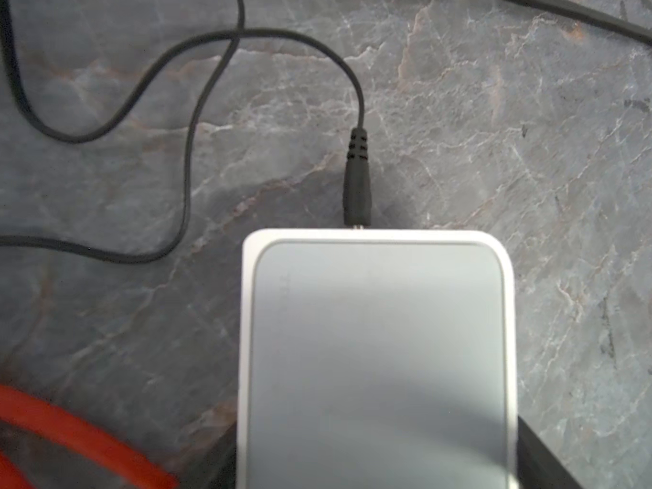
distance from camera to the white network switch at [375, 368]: 7.3 cm
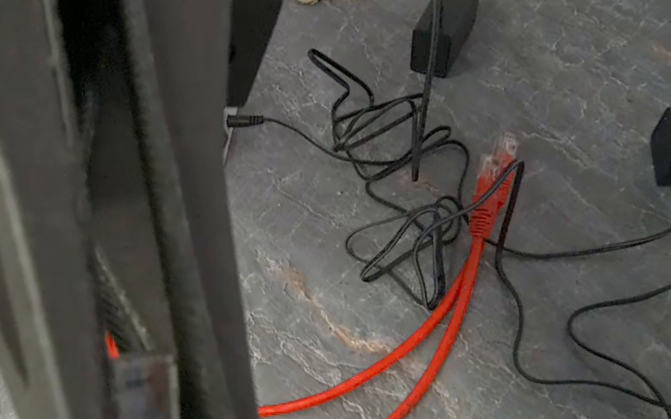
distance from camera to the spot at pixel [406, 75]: 45.9 cm
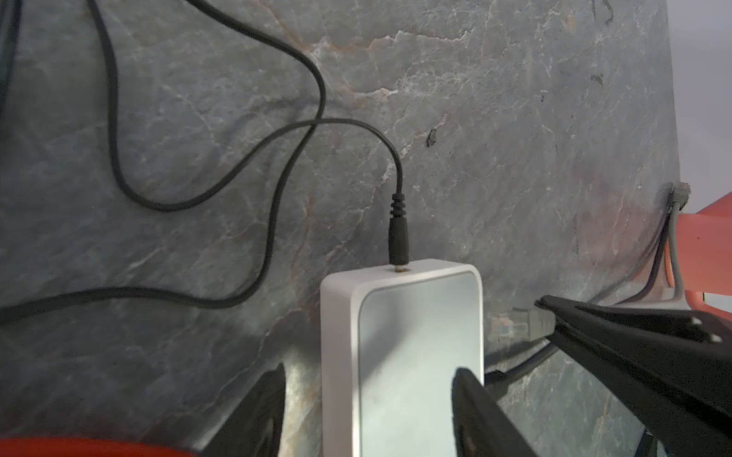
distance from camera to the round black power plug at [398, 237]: 12.4 cm
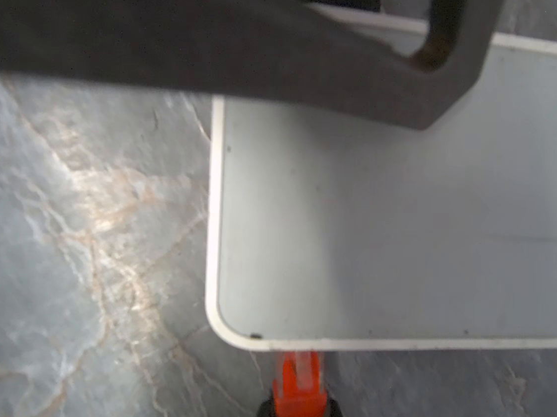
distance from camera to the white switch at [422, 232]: 7.7 cm
